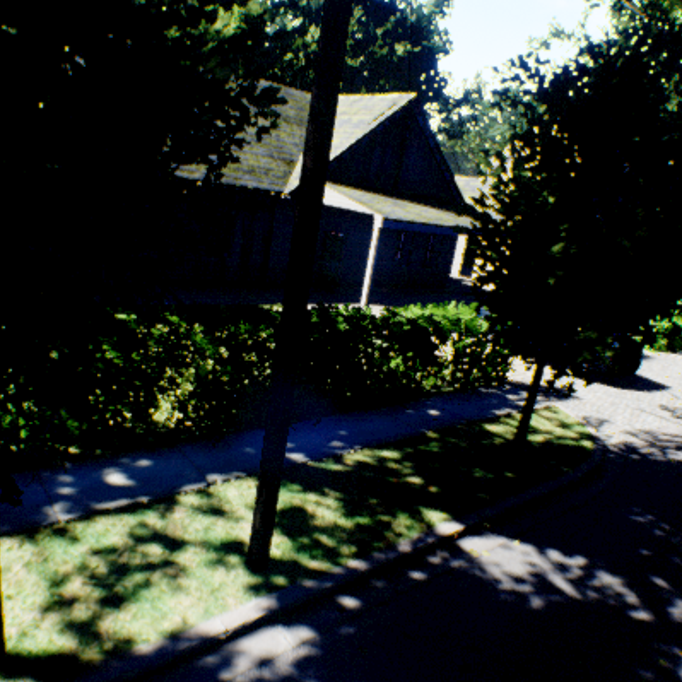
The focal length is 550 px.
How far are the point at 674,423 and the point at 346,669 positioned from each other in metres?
10.8

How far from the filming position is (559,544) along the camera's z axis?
715 cm

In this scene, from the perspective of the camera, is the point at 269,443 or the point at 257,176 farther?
the point at 257,176

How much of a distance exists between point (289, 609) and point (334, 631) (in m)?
0.46

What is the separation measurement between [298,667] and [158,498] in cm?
267

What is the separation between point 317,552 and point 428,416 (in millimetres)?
4814

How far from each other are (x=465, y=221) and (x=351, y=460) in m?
14.8

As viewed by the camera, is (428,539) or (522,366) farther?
(522,366)

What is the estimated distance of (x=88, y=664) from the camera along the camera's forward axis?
423 centimetres

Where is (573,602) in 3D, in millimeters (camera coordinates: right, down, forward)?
(2528, 2843, 6097)

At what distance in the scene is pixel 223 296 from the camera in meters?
17.5

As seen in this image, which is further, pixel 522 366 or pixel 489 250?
pixel 522 366

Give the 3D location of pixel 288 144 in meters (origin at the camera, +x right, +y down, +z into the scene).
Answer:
(-2.08, -7.68, 21.06)

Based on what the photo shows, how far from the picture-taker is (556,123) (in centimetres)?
735

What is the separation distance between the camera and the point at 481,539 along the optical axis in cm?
696

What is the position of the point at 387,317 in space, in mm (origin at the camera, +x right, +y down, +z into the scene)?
(896, -490, 10798)

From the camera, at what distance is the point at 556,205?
648 centimetres

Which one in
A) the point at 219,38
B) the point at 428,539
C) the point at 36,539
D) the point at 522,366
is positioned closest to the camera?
the point at 219,38

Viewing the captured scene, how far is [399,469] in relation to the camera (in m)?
8.11

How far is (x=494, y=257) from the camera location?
819cm

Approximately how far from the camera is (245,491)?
6.87 m

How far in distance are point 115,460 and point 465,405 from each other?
6829 millimetres

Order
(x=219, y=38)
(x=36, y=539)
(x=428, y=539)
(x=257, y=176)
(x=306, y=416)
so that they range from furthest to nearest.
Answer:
(x=257, y=176), (x=306, y=416), (x=428, y=539), (x=36, y=539), (x=219, y=38)
